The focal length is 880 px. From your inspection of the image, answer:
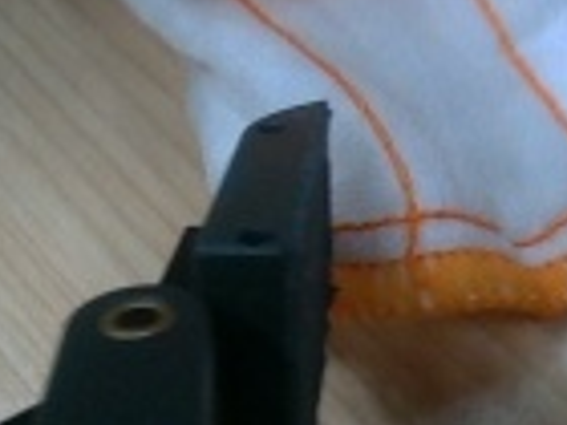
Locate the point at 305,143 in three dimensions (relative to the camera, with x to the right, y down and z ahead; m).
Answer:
(0.003, -0.007, 0.091)

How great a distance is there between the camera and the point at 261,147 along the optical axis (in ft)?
0.30

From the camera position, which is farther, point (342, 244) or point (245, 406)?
point (342, 244)

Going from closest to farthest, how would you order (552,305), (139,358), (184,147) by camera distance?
(139,358), (552,305), (184,147)

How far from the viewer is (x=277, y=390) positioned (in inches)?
2.98

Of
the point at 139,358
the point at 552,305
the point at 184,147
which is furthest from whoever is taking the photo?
the point at 184,147

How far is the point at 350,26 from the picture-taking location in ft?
0.46

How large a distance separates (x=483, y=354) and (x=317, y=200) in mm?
48

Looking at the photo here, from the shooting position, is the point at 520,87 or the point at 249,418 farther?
the point at 520,87

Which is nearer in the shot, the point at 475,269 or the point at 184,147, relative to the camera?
the point at 475,269

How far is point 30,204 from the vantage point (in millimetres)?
145

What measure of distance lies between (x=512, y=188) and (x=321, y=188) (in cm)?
4.9

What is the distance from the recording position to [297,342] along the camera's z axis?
0.08 metres

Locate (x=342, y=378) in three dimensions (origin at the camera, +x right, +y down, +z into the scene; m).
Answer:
(0.009, 0.023, 0.124)

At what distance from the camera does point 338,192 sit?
0.419 ft

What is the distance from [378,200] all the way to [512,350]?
0.03 metres

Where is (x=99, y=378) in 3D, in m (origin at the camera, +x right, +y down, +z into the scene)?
(-0.013, 0.012, 0.064)

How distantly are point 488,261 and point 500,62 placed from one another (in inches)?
1.35

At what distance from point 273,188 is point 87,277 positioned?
0.06m

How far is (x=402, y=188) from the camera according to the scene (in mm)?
128

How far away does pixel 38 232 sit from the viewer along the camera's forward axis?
14.3cm

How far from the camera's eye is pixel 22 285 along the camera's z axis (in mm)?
138

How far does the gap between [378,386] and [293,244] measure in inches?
2.16
